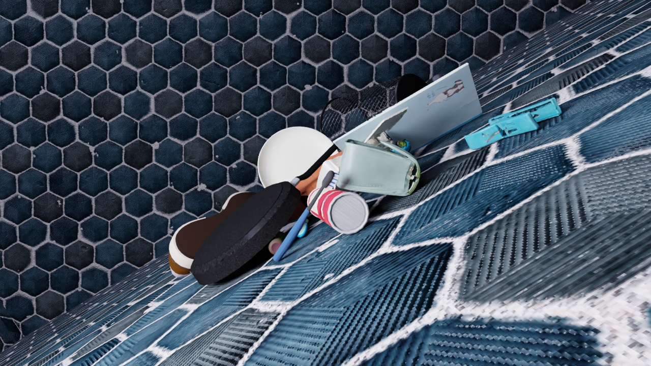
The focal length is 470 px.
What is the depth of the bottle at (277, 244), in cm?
74.0
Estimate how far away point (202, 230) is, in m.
0.971
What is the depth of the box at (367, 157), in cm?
77.3
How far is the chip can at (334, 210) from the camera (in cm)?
65.6
